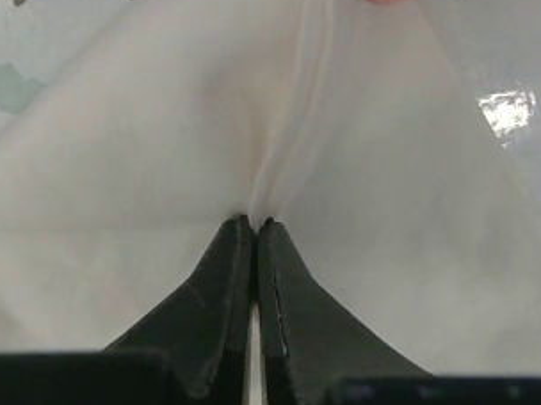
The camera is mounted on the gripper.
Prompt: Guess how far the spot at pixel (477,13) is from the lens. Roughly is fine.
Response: Depth: 14 centimeters.

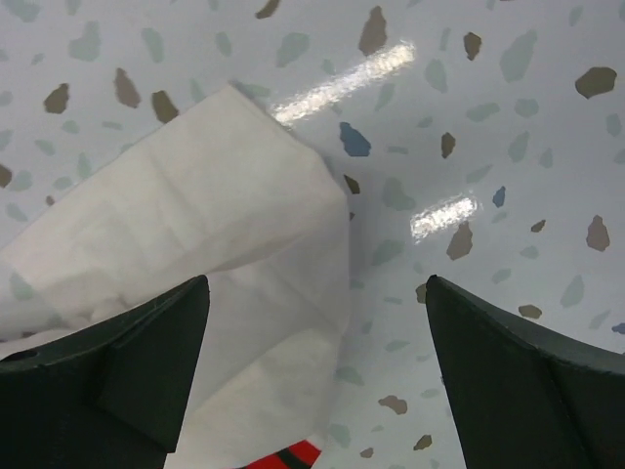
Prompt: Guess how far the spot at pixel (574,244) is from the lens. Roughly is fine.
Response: Depth: 21 centimeters.

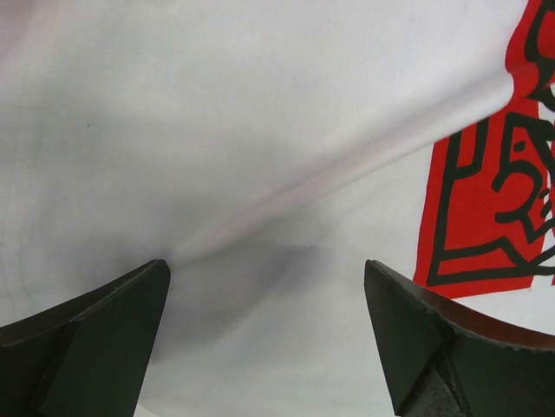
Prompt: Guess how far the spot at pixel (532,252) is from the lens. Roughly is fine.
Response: Depth: 23 centimeters.

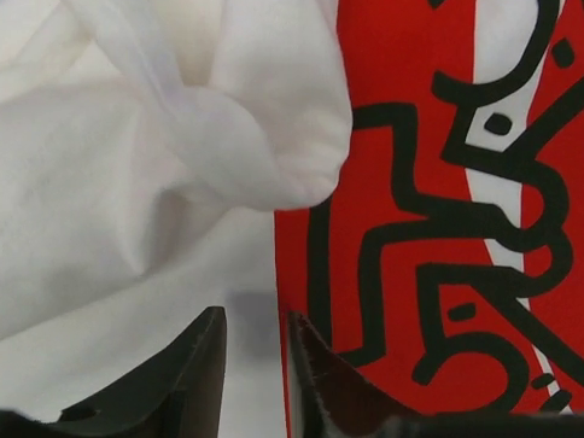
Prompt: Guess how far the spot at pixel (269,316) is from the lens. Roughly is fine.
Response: Depth: 16 centimeters.

